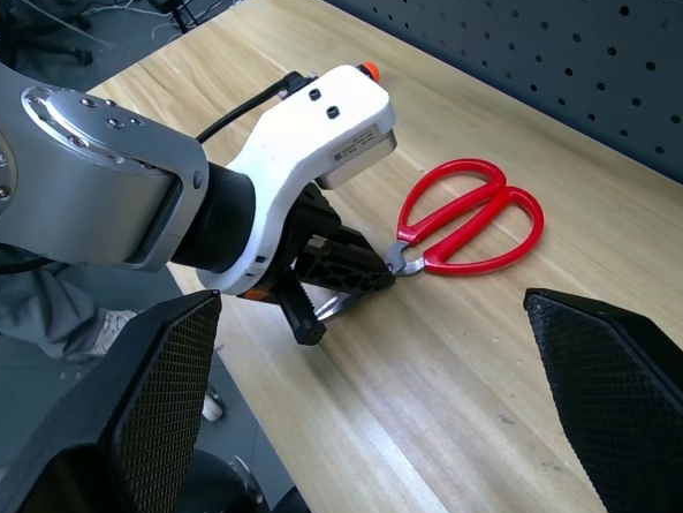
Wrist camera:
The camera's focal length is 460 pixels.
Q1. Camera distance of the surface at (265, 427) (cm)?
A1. It's roughly 25.5 centimetres from the lens.

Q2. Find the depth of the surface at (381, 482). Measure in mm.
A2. Around 226 millimetres.

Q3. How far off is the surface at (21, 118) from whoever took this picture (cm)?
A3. Approximately 13.5 centimetres.

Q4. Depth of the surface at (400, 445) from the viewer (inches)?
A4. Around 9.2 inches.

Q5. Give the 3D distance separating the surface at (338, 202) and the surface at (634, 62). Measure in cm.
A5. 19.9 centimetres

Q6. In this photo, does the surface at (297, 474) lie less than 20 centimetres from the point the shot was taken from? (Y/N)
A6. N

